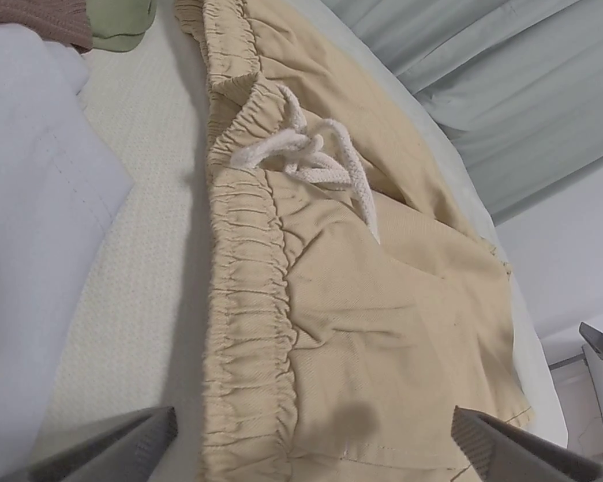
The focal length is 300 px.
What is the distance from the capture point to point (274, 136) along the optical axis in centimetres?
12.7

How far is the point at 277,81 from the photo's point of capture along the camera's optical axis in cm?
15.9

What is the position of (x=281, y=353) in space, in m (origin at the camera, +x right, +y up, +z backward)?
(-0.007, -0.038, -0.098)

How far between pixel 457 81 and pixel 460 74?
0.03 metres

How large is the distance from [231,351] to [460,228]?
0.27 metres

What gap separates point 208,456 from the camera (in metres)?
0.07

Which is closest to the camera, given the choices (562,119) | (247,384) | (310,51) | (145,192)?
(247,384)

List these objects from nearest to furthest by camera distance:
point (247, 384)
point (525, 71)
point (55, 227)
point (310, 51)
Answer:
point (55, 227), point (247, 384), point (310, 51), point (525, 71)

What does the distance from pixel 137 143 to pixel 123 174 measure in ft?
0.09

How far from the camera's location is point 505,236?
6.127 feet

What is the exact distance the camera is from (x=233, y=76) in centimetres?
14.4

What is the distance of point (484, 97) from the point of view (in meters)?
1.20

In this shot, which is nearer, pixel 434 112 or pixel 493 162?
pixel 434 112

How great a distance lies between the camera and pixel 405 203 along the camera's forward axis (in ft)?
0.74

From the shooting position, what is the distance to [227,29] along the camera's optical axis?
152 millimetres

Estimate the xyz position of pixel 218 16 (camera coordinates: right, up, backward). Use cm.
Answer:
(-4.9, 13.4, -15.2)

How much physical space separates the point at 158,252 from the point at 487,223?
1054 mm

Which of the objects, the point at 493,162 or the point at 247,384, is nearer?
the point at 247,384

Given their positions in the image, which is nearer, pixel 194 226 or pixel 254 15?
pixel 194 226

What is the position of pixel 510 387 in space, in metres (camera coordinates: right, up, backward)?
(0.233, -0.158, -0.263)

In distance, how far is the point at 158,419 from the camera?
68mm

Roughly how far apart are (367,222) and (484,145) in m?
1.71

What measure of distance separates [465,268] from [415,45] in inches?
46.43
